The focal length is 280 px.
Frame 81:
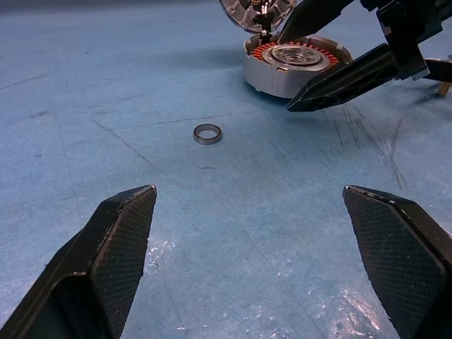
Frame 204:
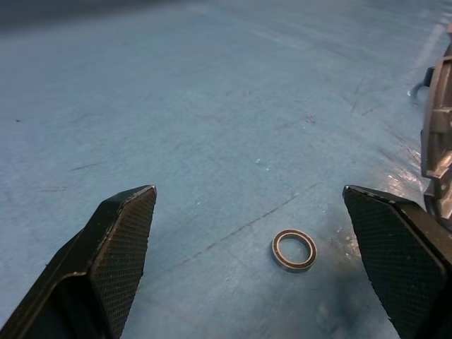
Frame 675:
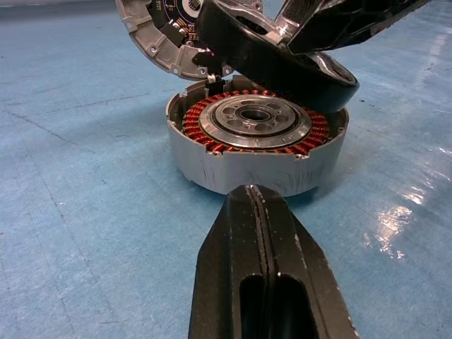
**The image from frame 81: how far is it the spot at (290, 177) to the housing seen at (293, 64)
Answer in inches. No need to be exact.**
4

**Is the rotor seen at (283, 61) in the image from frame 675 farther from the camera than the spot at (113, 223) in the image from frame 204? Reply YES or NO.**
YES

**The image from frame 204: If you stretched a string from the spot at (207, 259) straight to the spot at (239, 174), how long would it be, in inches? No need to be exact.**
2

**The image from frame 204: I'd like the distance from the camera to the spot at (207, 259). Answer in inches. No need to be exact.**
5

